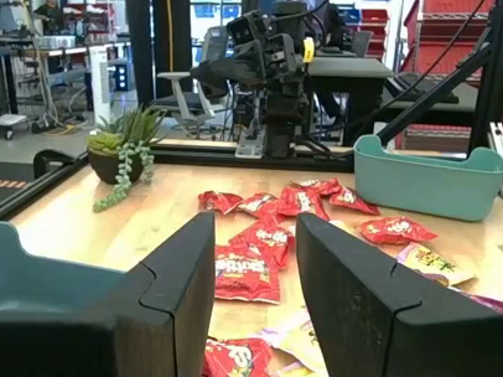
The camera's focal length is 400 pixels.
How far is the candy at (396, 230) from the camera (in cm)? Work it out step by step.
Physical size ≈ 8.4 cm
Edge pixels: (361, 230), (429, 230)
Size in pixels = 429 - 361 = 68 px
Depth = focal length * physical size / size in pixels = 400 * 8.4 / 68 = 49.4 cm
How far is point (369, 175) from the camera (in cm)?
58.4
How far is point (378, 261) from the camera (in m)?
0.074
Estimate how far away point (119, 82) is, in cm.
483.1
